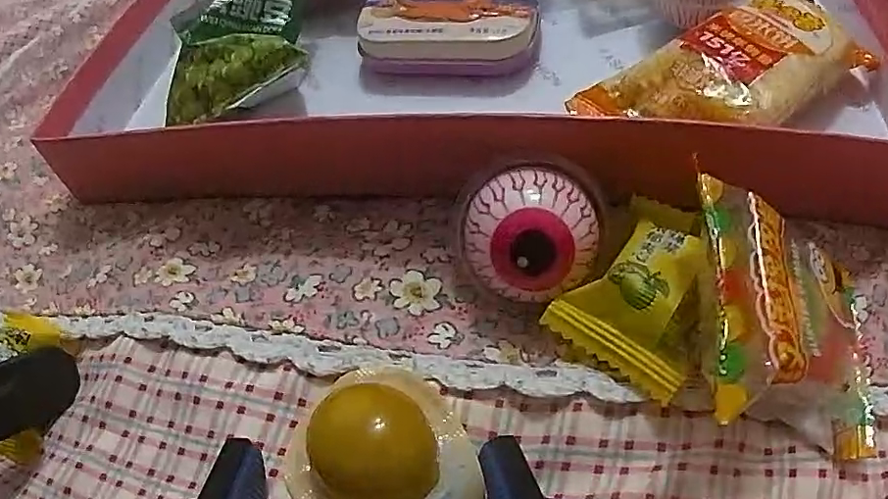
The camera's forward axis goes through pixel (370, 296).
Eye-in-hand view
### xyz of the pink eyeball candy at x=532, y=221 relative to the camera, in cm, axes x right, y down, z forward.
[3.2, -1.5, 12.0]

